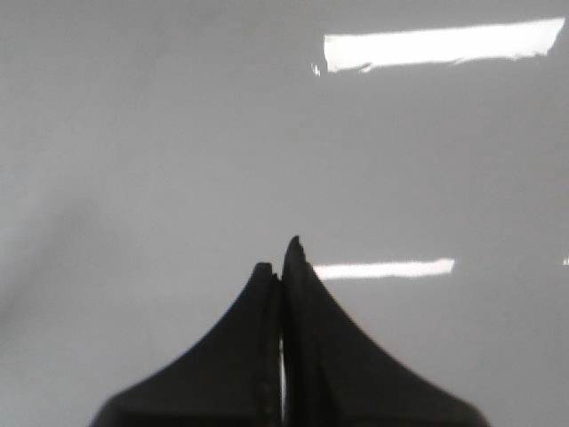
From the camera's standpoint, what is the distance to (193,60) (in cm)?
48.7

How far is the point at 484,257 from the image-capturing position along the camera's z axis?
0.45m

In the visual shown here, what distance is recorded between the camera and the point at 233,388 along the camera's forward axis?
0.199 feet

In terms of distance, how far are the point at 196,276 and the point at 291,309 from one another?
35.8 cm

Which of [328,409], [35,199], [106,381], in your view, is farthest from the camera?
[35,199]

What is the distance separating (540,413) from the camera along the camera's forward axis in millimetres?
423

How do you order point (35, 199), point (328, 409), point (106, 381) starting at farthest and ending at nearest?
1. point (35, 199)
2. point (106, 381)
3. point (328, 409)

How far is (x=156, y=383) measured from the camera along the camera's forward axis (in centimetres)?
6.2

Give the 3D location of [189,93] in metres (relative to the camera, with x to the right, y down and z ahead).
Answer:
(-0.105, -0.110, 0.481)

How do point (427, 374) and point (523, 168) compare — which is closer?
point (427, 374)

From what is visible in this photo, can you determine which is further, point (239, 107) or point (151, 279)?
point (239, 107)

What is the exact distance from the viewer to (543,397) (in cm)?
42.6

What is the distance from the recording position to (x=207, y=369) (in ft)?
0.22

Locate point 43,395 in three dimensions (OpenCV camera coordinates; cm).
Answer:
(-23.2, 19.3, 42.1)

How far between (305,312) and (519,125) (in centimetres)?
47.1

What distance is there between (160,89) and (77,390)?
0.32 metres

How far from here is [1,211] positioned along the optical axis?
1.494 feet

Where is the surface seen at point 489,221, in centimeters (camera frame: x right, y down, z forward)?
(21.3, 2.9, 45.9)

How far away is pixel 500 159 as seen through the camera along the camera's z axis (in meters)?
0.47

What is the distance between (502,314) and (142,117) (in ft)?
1.40

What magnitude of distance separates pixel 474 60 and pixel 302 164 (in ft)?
0.74

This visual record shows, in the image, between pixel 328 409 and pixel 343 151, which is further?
pixel 343 151

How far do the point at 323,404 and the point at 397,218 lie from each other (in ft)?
1.35
